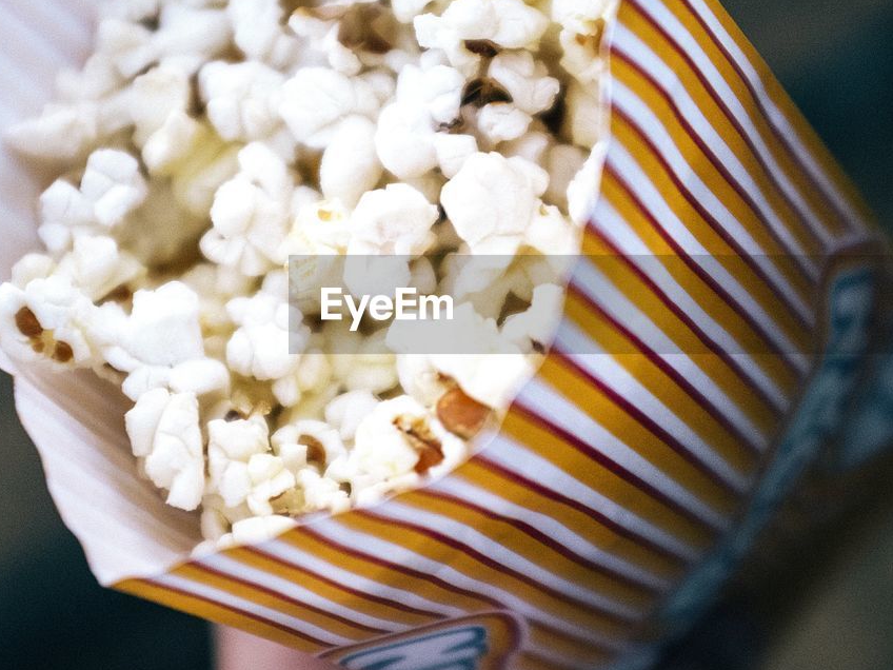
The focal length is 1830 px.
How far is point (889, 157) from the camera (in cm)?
49.4
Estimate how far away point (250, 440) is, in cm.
34.1
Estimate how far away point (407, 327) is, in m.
0.340
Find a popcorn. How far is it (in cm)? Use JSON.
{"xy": [480, 23], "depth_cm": 34.5}
